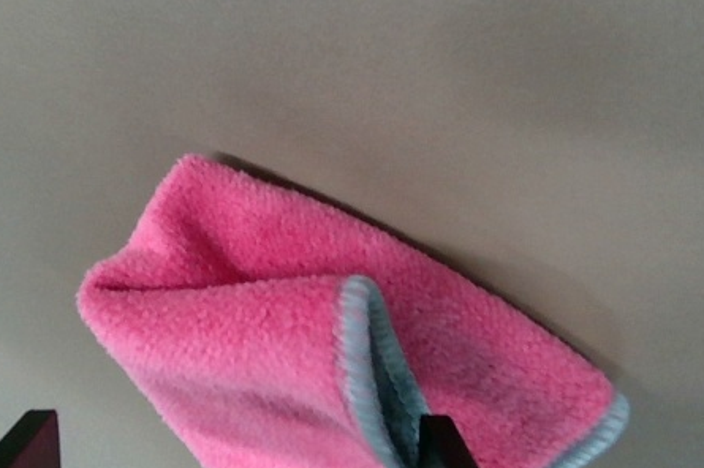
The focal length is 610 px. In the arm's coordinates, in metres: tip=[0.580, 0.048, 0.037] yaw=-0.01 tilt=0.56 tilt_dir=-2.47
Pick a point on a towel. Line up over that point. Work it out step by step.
Towel: at (282, 350)
Going straight down, the gripper lands at: (245, 426)
Error right in the picture: about 0.018 m
Error up in the picture: about 0.040 m
Picture right, in the arm's axes = (cos(yaw), sin(yaw)) = (cos(-0.01), sin(-0.01)) = (1.000, -0.010)
Picture up, in the arm's axes = (-sin(yaw), cos(yaw)) = (0.010, 1.000)
Move = error right * picture right + error up * picture up = 0.018 * (1.000, -0.010) + 0.040 * (0.010, 1.000) = (0.018, 0.040) m
Goal = tip + move = (0.580, 0.048) + (0.018, 0.040) = (0.598, 0.088) m
Length of the move = sqrt(0.018^2 + 0.040^2) = 0.044 m
Lined up to begin with (within 0.02 m)? 0.044 >= 0.02, so no
